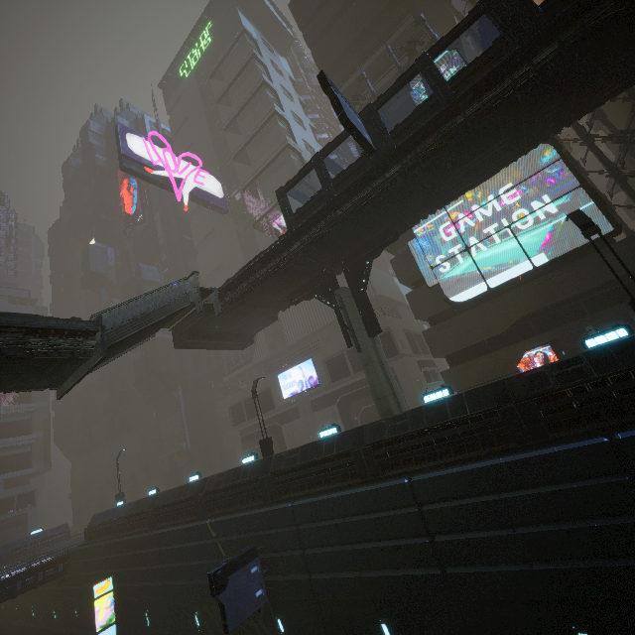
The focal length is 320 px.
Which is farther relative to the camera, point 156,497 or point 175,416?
point 175,416

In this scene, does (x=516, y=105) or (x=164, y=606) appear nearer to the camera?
(x=516, y=105)

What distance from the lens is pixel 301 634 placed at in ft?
44.6

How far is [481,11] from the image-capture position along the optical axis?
12156mm

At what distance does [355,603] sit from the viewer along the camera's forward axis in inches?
484

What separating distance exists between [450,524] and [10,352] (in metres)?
16.3

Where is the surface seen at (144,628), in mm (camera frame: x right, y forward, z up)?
(-11187, 20516, -20099)

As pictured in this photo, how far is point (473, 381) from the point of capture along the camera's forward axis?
20.1 m

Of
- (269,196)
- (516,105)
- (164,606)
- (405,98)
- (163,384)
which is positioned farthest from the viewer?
(163,384)

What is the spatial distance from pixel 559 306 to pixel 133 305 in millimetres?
23883

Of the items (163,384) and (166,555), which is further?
(163,384)

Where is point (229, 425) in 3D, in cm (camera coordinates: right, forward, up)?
(-1297, 4691, -1590)

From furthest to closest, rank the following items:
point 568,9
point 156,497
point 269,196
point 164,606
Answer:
point 269,196 → point 156,497 → point 164,606 → point 568,9

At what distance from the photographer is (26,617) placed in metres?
33.5

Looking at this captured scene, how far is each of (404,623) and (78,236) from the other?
307 ft

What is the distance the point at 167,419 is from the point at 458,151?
163 ft

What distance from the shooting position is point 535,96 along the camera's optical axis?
1191cm

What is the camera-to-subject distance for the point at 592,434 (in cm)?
891

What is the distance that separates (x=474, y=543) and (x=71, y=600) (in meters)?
35.8

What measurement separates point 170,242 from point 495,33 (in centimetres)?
5277

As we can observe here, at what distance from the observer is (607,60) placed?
11391 mm

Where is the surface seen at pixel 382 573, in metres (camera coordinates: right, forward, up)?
(2.38, 11.62, -9.38)

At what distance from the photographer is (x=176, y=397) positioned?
4619cm
